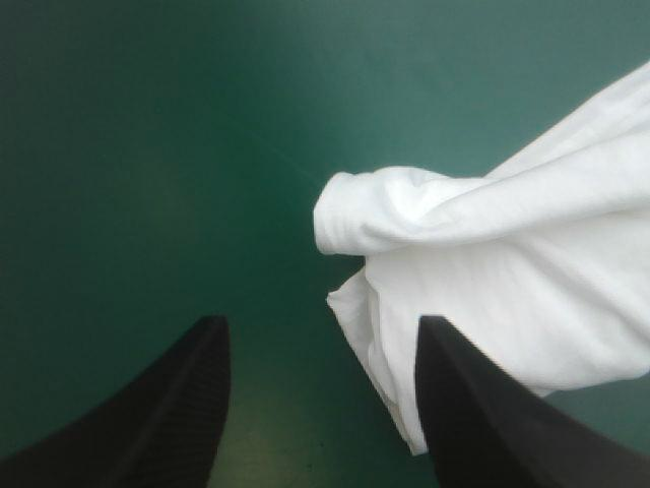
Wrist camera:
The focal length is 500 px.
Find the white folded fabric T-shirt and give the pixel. 508,263
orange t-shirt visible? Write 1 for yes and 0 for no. 0
